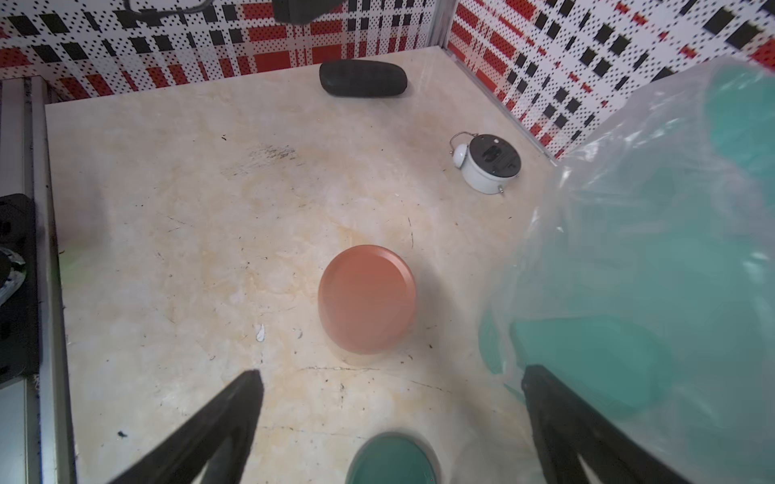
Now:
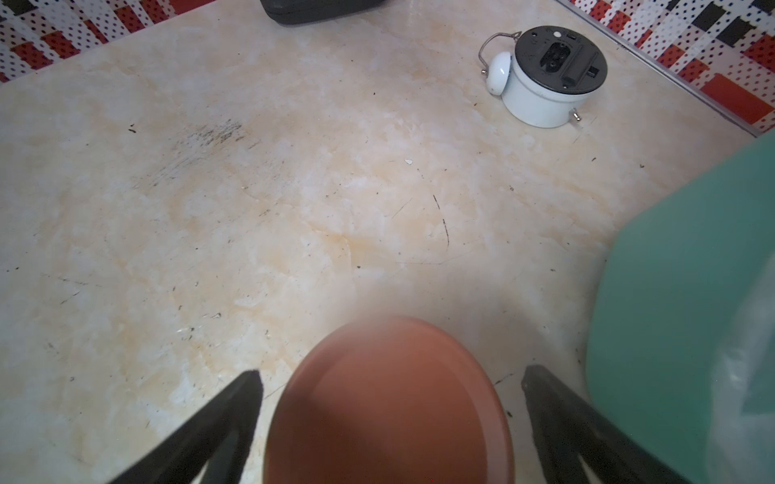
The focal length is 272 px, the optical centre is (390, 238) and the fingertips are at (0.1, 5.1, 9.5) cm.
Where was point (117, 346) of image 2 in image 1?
[200, 263]
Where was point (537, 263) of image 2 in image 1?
[463, 269]
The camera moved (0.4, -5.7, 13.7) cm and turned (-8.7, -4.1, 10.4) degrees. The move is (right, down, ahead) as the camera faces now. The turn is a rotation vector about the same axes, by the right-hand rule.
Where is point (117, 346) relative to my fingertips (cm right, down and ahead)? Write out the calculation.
Same point in image 1: (200, 263)
Lens distortion: small
Without the rotation = (200, 263) rotated by (8.7, 4.1, -10.4) degrees = (233, 252)
Disparity in x = 233 - 117 = 116 px
Pixels from centre = 233 - 390 = -157 px
Depth = (focal length × move right - pixels from centre × move ahead) / disparity = (272 × 0.4 - (-157) × 13.7) / 116 = (108.8 - (-2150.9)) / 116 = 2259.7 / 116 = 19.5 cm
Right of the camera ≈ -19.7 cm
Down from the camera ≈ 7.3 cm
Offset = (right, down, depth) - fingertips = (-19.7, 7.3, 19.5) - (0.1, 5.1, 9.5) = (-19.8, 2.2, 10.0) cm
Between the fingers? no
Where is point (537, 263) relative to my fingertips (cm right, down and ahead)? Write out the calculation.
Same point in image 1: (463, 269)
Lens distortion: small
Without the rotation = (463, 269) rotated by (8.7, 4.1, -10.4) degrees = (485, 212)
Disparity in x = 485 - 537 = -52 px
Pixels from centre = 485 - 390 = 95 px
Depth = (focal length × move right - pixels from centre × move ahead) / disparity = (272 × 0.4 - 95 × 13.7) / (-52) = (108.8 - 1301.5) / (-52) = -1192.7 / (-52) = 22.9 cm
Right of the camera = (x - centre x) × depth / focal length = (537 - 390) × 22.9 / 272 = 12.4 cm
Down from the camera = (y - centre y) × depth / focal length = (263 - 238) × 22.9 / 272 = 2.1 cm
Offset = (right, down, depth) - fingertips = (12.4, 2.1, 22.9) - (0.1, 5.1, 9.5) = (12.3, -3.0, 13.4) cm
Between the fingers? no
